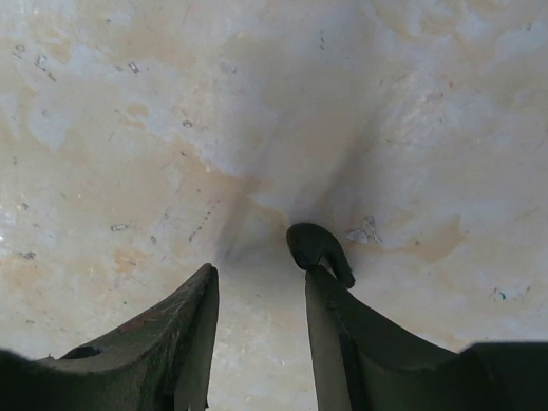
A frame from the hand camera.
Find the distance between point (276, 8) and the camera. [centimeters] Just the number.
11.2

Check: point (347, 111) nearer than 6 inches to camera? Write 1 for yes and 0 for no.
1

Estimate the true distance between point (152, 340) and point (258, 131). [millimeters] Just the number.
72

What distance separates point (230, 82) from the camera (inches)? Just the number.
4.8

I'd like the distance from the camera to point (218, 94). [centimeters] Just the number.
12.4

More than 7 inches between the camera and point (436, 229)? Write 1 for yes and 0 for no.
0

